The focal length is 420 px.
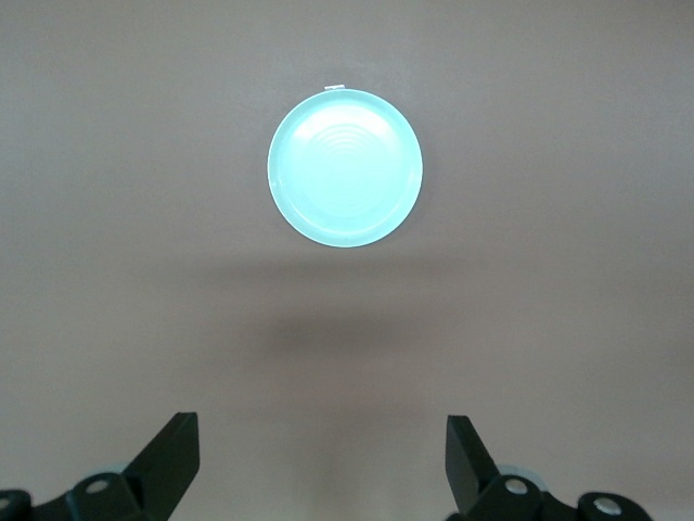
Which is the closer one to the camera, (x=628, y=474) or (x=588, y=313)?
(x=588, y=313)

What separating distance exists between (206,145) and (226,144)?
0.077 feet

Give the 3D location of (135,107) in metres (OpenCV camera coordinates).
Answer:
(-0.255, -0.186, 0.493)

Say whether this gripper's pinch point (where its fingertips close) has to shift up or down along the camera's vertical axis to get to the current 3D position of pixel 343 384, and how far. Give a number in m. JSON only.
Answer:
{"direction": "down", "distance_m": 0.103}

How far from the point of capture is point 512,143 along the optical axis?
1.695ft

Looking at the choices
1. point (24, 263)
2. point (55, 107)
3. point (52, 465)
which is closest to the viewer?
point (55, 107)

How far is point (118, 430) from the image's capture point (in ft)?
1.918

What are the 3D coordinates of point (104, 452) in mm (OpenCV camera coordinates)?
(-349, 265, 591)

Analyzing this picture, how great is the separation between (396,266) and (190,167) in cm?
28.4

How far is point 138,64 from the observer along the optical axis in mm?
483

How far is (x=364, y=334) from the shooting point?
565 mm

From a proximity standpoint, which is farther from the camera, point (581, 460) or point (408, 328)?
point (581, 460)

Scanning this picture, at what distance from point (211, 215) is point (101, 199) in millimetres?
136

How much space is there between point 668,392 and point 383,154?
532 mm

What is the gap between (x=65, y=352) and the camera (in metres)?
0.556

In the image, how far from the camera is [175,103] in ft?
1.621

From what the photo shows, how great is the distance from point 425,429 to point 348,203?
33.9 centimetres

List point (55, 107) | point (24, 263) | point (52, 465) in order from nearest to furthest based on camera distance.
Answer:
point (55, 107)
point (24, 263)
point (52, 465)

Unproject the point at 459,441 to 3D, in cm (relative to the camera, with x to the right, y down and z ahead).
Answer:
(3.4, 5.5, 13.0)

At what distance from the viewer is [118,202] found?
516mm

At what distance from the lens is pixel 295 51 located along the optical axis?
0.486m

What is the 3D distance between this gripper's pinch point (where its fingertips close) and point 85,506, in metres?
0.085

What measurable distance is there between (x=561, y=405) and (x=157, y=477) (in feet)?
2.016

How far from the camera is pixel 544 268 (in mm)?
553

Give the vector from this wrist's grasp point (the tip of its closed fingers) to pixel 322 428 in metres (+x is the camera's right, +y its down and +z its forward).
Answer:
(-0.029, 0.168, 0.429)

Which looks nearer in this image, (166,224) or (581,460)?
(166,224)

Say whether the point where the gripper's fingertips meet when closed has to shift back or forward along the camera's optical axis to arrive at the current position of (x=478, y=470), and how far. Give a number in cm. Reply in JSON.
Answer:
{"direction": "back", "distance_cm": 5.0}
